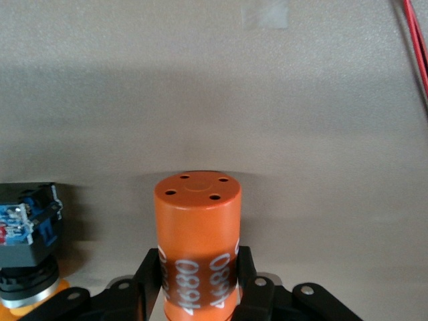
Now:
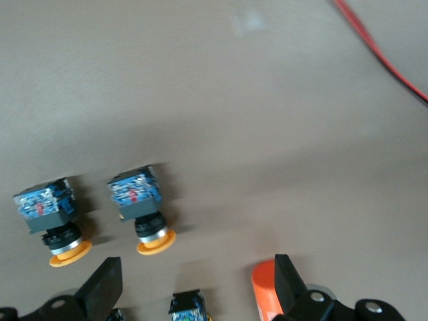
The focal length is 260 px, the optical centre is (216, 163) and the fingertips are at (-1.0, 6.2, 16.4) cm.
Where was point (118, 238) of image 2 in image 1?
out of view
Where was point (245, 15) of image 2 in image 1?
[266, 4]
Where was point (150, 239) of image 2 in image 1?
[20, 304]
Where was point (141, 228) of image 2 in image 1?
[5, 285]
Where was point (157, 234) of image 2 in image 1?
[35, 297]
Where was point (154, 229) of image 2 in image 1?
[31, 290]
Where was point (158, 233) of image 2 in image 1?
[37, 295]
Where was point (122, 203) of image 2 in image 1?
out of view
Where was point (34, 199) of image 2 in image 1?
out of view
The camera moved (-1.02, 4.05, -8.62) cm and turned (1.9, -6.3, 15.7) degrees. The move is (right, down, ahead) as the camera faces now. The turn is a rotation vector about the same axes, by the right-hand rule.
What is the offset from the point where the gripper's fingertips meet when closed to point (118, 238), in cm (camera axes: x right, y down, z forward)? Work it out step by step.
In image 1: out of view, so can't triangulate
Depth by eye ~ 27.5 cm
Right of the camera ~ -10.5 cm
Down from the camera ~ 8.0 cm
Offset = (right, down, depth) - fingertips = (-10.5, 8.0, 27.5) - (-1.0, 6.2, 16.4) = (-9.5, 1.8, 11.1) cm
Would the fingertips close on that exact spot? no
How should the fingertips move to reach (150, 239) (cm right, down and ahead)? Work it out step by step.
In image 1: (20, 304)
Lens distortion: small
Corrected for the turn = (20, 304) rotated by (-1.9, 6.3, -15.7) degrees = (101, 348)
Shift in y = 348 - 239 = 109 px
Pixels from centre = 348 - 163 = 185 px
Depth = (focal length * move down - pixels from centre * move ahead) / shift = (260 * 4.05 - 185 * (-8.62)) / 109 = (1053 - (-1594.7)) / 109 = 2647.7 / 109 = 24.3 cm
Right of the camera = (x - centre x) * depth / focal length = (150 - 216) * 24.3 / 260 = -6.2 cm
Down from the camera = (y - centre y) * depth / focal length = (239 - 163) * 24.3 / 260 = 7.1 cm
Offset = (right, down, depth) - fingertips = (-6.2, 7.1, 24.3) - (-1.0, 6.2, 16.4) = (-5.2, 0.9, 7.9) cm
Would the fingertips close on that exact spot? no
